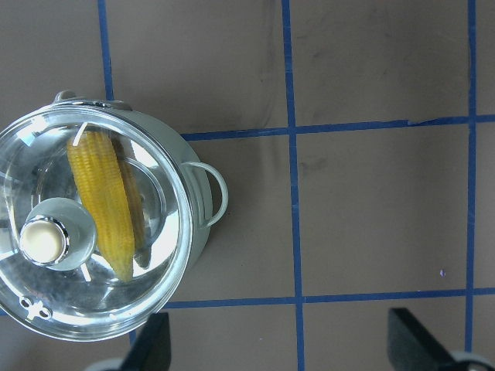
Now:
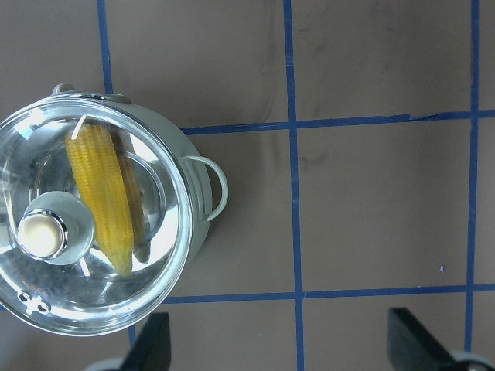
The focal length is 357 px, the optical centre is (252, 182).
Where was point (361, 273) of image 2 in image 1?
[361, 277]
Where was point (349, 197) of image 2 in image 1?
[349, 202]
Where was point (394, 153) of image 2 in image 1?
[393, 158]
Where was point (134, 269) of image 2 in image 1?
[134, 274]
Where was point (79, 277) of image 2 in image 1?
[80, 283]
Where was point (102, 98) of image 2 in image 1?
[103, 105]
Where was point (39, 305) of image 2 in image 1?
[40, 311]
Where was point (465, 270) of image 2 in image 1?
[465, 274]
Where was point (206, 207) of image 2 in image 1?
[206, 212]
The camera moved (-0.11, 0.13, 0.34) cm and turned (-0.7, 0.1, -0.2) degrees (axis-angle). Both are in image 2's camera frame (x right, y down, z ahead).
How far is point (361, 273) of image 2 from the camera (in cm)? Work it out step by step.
Same point in image 1: (361, 277)
Lens distortion: small
With the camera's turn undone = (361, 277) rotated by (0.7, -0.1, 0.2) degrees = (360, 273)
Parallax in x = 360 - 361 = -1 px, too small to triangulate
Depth ≈ 49.8 cm
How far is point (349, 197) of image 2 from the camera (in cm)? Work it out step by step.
Same point in image 1: (349, 202)
Lens distortion: small
With the camera's turn undone = (349, 202) rotated by (0.7, -0.1, 0.2) degrees = (348, 198)
Parallax in x = 348 - 349 = -1 px, too small to triangulate
Depth ≈ 48.5 cm
